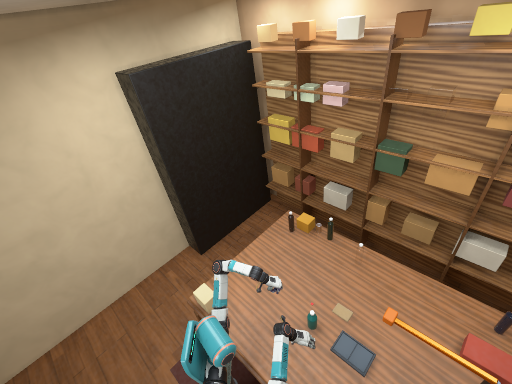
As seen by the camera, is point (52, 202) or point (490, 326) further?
point (52, 202)

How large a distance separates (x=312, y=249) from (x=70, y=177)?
2552 millimetres

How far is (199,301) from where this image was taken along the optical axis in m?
2.23

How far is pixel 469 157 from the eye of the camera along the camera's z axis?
217.7 centimetres

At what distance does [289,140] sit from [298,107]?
19.69 inches

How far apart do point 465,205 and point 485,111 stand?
996 mm

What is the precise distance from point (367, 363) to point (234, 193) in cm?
266.0

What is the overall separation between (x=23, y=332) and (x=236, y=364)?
230.1cm

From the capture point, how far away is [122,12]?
2.41 m

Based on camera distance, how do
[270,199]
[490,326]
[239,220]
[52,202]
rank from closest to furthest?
1. [490,326]
2. [52,202]
3. [239,220]
4. [270,199]

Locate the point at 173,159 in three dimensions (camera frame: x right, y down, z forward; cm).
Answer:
(-95.1, -37.5, 295.0)

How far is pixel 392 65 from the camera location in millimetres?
2093

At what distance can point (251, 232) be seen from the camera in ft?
13.39

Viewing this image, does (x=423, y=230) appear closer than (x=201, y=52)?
Yes

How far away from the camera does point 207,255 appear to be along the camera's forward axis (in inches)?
150.52

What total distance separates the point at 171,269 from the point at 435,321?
3.13 m

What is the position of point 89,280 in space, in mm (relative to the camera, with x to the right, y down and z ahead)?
(-1992, 1059, 3060)

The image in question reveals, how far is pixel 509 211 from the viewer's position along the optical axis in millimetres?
2182

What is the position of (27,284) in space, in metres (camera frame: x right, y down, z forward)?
(-2.327, 0.942, 2.605)

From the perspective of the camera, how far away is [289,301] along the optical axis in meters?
2.23

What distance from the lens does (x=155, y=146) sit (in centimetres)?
279.8

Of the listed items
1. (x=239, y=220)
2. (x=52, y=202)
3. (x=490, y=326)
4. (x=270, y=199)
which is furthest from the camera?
(x=270, y=199)

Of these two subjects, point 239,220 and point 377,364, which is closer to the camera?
point 377,364
